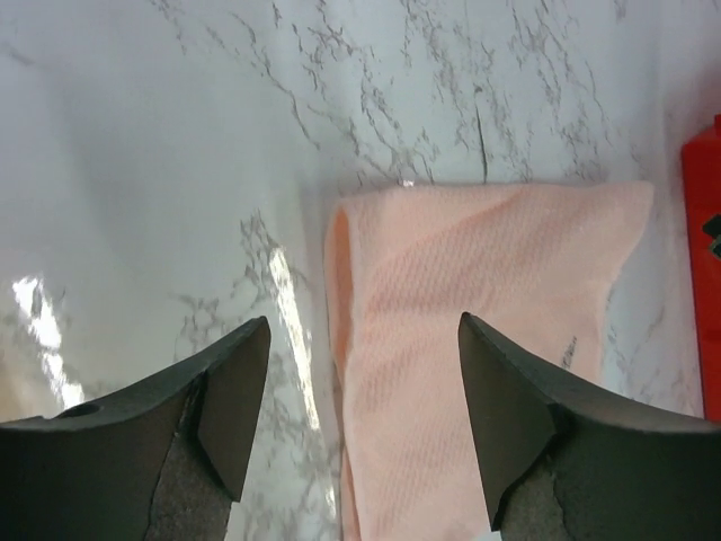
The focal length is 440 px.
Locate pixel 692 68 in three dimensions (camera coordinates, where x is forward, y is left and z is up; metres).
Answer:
(0.382, -0.284, 0.178)

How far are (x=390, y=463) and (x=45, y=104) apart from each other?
26.1 centimetres

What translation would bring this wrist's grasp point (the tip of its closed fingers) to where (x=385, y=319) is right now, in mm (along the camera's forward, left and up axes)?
(111, -13, -9)

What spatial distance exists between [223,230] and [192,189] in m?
0.02

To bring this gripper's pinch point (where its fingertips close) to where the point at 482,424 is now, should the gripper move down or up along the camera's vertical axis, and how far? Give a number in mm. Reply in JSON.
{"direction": "down", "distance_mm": 23}

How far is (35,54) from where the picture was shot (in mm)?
165

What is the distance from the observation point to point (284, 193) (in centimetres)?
22.1

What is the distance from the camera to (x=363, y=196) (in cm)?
23.8

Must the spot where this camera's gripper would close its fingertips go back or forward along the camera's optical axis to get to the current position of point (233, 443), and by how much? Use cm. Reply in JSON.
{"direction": "back", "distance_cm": 3.9}

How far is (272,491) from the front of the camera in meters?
0.24

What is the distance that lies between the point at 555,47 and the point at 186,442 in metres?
0.33

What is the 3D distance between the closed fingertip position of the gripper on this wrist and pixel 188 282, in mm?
100

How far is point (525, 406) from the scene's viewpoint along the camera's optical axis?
88 mm

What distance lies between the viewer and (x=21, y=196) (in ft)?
0.56

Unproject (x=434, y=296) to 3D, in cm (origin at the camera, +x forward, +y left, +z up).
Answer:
(27.5, -4.2, -1.5)

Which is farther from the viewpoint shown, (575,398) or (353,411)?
(353,411)

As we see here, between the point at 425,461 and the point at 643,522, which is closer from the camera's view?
the point at 643,522

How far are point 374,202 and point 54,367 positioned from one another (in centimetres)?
16.5

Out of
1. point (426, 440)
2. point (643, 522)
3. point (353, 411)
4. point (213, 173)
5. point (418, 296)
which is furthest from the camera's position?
point (426, 440)

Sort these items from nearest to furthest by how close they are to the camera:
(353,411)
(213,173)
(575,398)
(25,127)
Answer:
(575,398), (25,127), (213,173), (353,411)

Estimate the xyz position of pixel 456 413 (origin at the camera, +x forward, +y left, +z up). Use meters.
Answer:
(0.307, -0.063, -0.098)

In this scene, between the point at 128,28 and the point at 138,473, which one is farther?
the point at 128,28

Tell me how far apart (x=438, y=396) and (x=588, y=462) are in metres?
0.24

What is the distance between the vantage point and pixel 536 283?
29.2 centimetres

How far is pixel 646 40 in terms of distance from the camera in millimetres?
344

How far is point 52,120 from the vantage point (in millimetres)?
170

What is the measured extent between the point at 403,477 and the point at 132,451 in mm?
259
